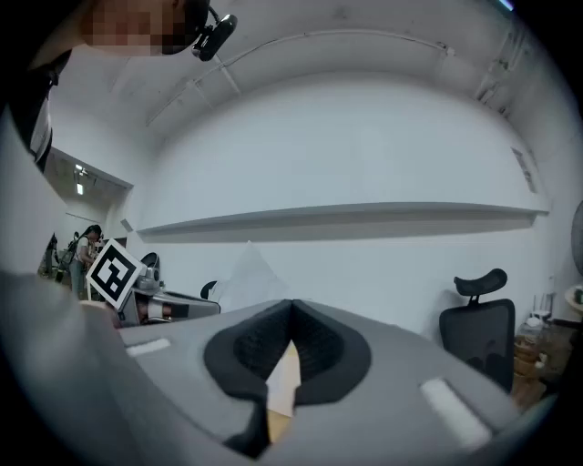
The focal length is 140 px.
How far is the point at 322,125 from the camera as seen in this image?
0.81 meters

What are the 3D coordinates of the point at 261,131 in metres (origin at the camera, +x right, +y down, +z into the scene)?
(-0.239, -0.799, 0.938)

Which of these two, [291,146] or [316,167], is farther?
[291,146]

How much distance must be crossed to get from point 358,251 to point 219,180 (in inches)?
41.92

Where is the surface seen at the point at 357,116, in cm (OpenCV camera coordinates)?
(47.2, -83.1, 76.5)

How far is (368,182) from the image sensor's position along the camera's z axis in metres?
0.66

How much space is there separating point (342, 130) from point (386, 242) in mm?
774

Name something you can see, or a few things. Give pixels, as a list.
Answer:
- paper (251, 269)

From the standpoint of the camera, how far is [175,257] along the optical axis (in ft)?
3.70

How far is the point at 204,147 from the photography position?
1.11 meters

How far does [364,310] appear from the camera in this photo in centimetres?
67.5

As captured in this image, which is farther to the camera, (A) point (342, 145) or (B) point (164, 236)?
(B) point (164, 236)

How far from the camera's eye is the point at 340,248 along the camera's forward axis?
2.571ft

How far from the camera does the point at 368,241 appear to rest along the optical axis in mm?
751

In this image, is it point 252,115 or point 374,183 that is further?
point 252,115

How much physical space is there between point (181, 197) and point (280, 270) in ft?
3.60

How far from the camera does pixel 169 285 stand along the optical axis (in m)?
1.08

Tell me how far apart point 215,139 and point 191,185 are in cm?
51.1
